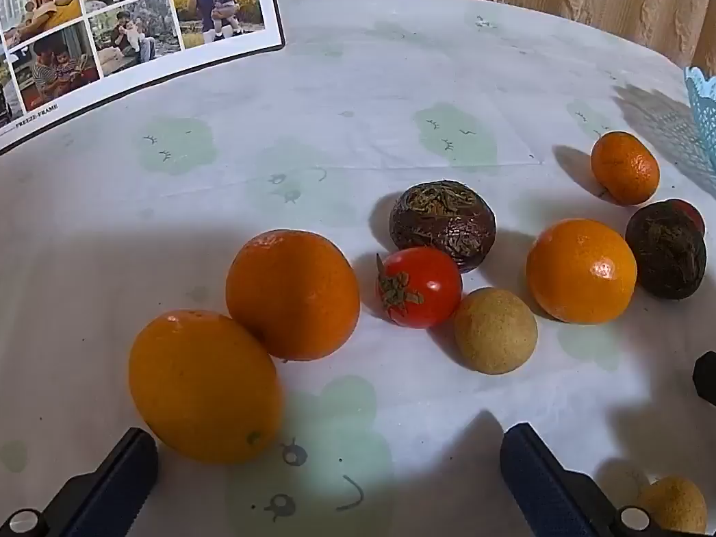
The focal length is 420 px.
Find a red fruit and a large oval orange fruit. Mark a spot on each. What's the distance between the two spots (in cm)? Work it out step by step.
Red fruit: at (418, 287), depth ≈ 12.0 cm
Large oval orange fruit: at (292, 290), depth ≈ 10.4 cm
Difference across the image ≈ 3.5 cm
Depth difference = 12.0 − 10.4 = 1.6 cm
Distance = √(difference across the image² + depth difference²) = √(3.5² + 1.6²) = 3.8 cm
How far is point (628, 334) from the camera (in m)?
0.132
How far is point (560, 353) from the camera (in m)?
0.128
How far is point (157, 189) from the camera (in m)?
0.184
